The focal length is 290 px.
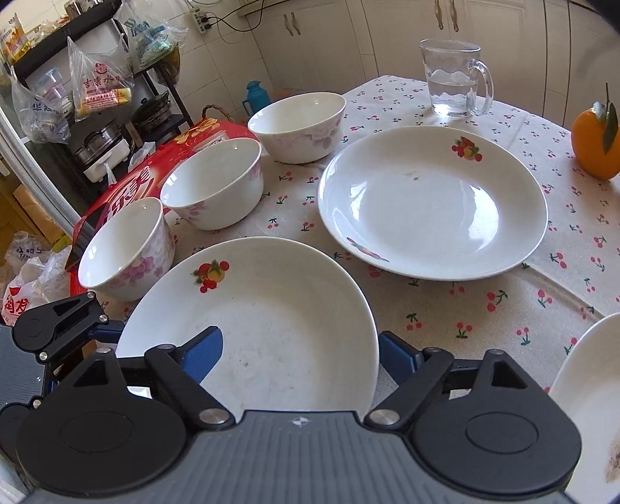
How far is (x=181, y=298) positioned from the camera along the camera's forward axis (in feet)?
0.681

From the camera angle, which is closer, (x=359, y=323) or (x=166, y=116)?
(x=359, y=323)

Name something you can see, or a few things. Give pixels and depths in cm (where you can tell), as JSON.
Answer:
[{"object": "plate", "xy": [271, 310], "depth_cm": 19.7}, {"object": "shelf", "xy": [64, 37]}, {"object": "cherry-print cloth", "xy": [445, 306], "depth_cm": 16.8}, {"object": "water mug", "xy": [455, 78]}]

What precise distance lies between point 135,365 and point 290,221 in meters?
0.195

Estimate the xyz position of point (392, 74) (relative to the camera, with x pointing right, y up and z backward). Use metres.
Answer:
(0.402, 0.841, -1.016)

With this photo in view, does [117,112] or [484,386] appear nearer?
[484,386]

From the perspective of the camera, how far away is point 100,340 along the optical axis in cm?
18.2

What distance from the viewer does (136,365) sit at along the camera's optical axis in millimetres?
80

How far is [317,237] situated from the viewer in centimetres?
23.6

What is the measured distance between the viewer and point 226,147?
0.939 feet

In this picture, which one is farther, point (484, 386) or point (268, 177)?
point (268, 177)

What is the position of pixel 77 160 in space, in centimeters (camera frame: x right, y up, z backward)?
(-96.5, 45.9, -90.5)

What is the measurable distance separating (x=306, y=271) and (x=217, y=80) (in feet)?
5.668

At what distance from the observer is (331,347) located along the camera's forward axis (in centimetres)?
16.3

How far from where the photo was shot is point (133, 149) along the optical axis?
1049 millimetres

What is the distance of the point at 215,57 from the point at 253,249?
5.586ft

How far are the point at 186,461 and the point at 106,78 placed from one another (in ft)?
4.243

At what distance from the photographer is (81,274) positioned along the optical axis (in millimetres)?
217
